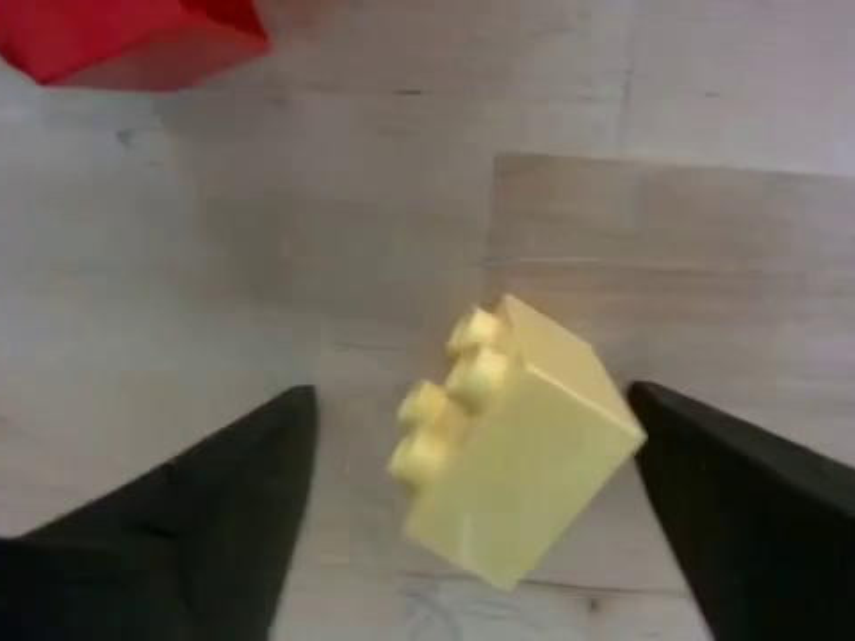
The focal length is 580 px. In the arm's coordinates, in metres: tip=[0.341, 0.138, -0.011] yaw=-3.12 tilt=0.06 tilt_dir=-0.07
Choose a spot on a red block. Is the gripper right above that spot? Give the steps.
Red block: pixel (123, 41)
Going straight down, the gripper lands at: (489, 414)
Gap right in the image ≈ -0.040 m
Gap up in the image ≈ 0.061 m
Image right, in the arm's axes = (cos(yaw), sin(yaw)) = (cos(-3.12), sin(-3.12)) = (-1.000, -0.022)
Image up, in the arm's axes = (-sin(yaw), cos(yaw)) = (0.022, -1.000)
Move = gap right × image right + gap up × image up = -0.040 × (-1.000, -0.022) + 0.061 × (0.022, -1.000) = (0.041, -0.060) m
New position = tip + move = (0.341, 0.138) + (0.041, -0.060) = (0.382, 0.078) m
Length of the move = √(0.041² + (-0.060)²) = 0.073 m
Lined up (within 0.02 m)? 0.073 ≥ 0.02, so no
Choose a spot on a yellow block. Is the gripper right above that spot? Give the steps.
Yellow block: pixel (510, 444)
Going straight down, the gripper lands at: (489, 414)
Gap right in the image ≈ 0.001 m
Gap up in the image ≈ 0.016 m, ignoring height (the point only appears below the landing spot because of the viewpoint)
Image right, in the arm's axes = (cos(yaw), sin(yaw)) = (cos(-3.12), sin(-3.12)) = (-1.000, -0.022)
Image up, in the arm's axes = (-sin(yaw), cos(yaw)) = (0.022, -1.000)
Move = gap right × image right + gap up × image up = 0.001 × (-1.000, -0.022) + 0.016 × (0.022, -1.000) = (-0.001, -0.016) m
New position = tip + move = (0.341, 0.138) + (-0.001, -0.016) = (0.340, 0.122) m
Length of the move = √((-0.001)² + (-0.016)²) = 0.016 m
Lined up (within 0.02 m)? 0.016 < 0.02, so yes
